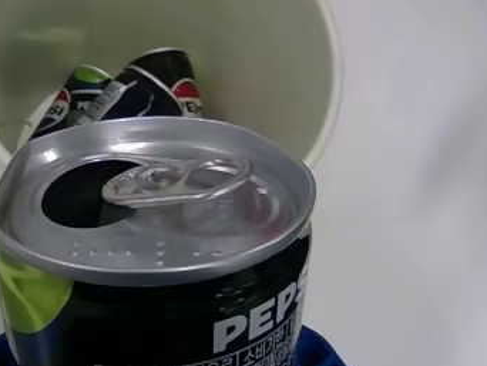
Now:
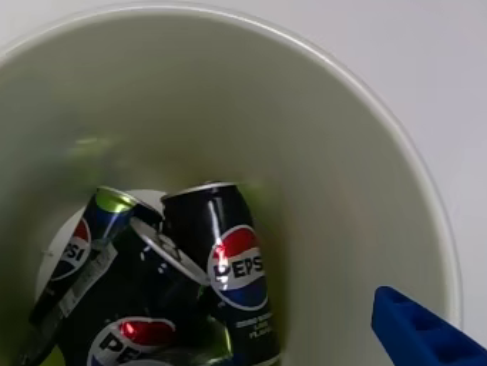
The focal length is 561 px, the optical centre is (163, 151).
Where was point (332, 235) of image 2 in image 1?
[257, 74]
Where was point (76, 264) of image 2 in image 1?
[58, 117]
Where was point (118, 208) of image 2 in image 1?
[94, 80]
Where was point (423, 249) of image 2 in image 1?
[316, 50]
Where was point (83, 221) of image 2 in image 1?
[63, 90]
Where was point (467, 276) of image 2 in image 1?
[360, 175]
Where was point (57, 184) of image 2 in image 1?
[47, 48]
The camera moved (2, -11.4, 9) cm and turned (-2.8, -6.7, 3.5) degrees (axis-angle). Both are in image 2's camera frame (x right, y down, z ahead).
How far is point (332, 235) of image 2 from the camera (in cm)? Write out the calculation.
Same point in image 1: (257, 74)
Lens distortion: small
With the camera's turn undone = (257, 74) rotated by (2.8, 6.7, -3.5) degrees = (321, 36)
Parallax in y = 36 - 235 = -199 px
Pixels from centre = 36 - 151 = -115 px
Depth = (focal length * move down - pixels from centre * move ahead) / parallax = (561 * (-11.4) - (-115) * 9) / (-199) = (-6395.4 - (-1035)) / (-199) = -5360.4 / (-199) = 26.9 cm
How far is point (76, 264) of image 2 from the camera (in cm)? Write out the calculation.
Same point in image 1: (58, 117)
Lens distortion: small
With the camera's turn undone = (58, 117) rotated by (2.8, 6.7, -3.5) degrees = (122, 95)
Parallax in y = 95 - 264 = -169 px
Pixels from centre = 95 - 151 = -56 px
Depth = (focal length * move down - pixels from centre * move ahead) / parallax = (561 * (-11.4) - (-56) * 9) / (-169) = (-6395.4 - (-504)) / (-169) = -5891.4 / (-169) = 34.9 cm
